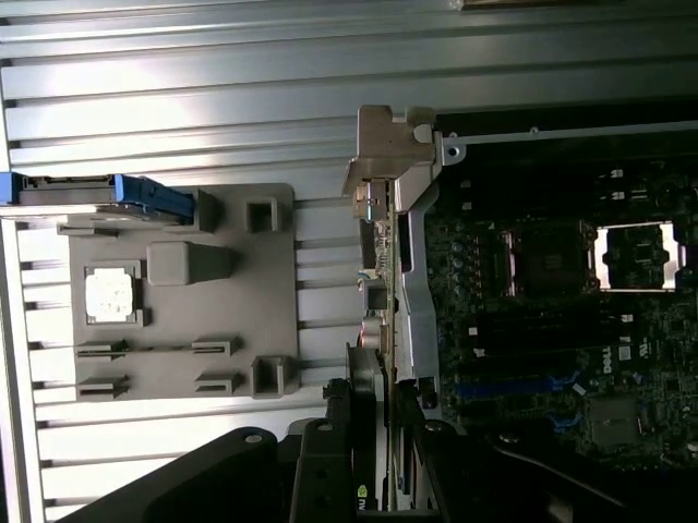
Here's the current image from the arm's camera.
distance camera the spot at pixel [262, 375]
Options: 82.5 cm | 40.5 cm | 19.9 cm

40.5 cm

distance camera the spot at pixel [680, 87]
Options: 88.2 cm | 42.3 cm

42.3 cm

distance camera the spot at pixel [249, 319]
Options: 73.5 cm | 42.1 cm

42.1 cm

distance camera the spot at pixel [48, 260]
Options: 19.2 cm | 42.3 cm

42.3 cm

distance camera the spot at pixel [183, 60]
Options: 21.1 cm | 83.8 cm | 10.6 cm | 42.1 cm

42.1 cm

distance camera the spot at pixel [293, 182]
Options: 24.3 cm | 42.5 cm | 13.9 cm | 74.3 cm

42.5 cm

